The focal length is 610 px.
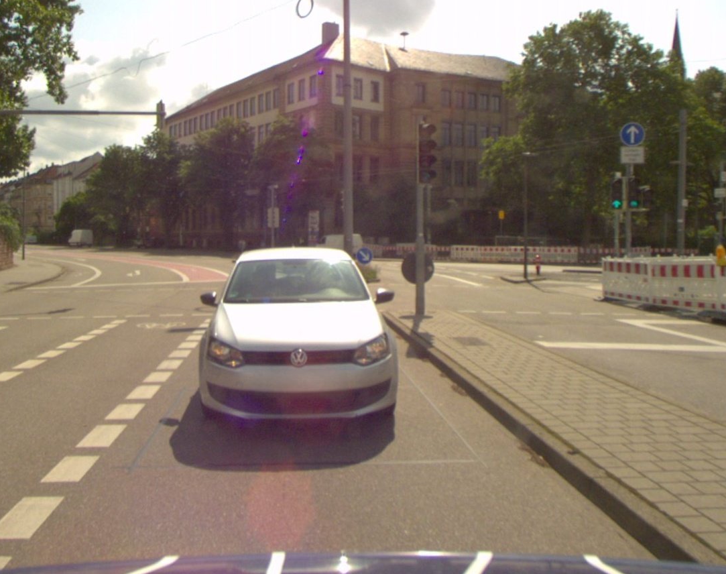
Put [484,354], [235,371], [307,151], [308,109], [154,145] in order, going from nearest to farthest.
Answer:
[235,371]
[484,354]
[307,151]
[308,109]
[154,145]

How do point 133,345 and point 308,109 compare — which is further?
point 308,109

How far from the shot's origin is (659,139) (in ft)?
166

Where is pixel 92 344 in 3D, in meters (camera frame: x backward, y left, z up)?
(-9.54, 4.50, -0.95)

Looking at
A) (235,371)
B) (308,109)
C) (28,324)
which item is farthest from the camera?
(308,109)

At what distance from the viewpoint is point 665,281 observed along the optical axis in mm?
13973

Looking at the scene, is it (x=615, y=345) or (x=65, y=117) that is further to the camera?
(x=65, y=117)

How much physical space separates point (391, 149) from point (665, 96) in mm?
26780

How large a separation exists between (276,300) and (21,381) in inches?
129

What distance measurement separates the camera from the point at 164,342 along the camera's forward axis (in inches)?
381

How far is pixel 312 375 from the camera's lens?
4.67 meters

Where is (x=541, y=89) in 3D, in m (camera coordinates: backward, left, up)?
(-51.59, -14.03, 16.23)

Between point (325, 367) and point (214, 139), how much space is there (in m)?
62.8

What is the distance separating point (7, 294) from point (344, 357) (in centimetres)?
1834

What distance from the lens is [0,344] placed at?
962 cm

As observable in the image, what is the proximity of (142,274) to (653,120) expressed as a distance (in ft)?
139

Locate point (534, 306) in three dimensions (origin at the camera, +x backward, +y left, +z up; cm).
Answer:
(-1576, -400, -43)

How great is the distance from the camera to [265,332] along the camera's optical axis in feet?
16.5

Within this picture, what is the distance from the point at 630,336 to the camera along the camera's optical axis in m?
11.0

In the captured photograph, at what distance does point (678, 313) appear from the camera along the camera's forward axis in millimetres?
13724

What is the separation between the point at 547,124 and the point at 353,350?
5406 centimetres

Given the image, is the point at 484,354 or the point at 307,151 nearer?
the point at 484,354

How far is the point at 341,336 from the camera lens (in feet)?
16.5
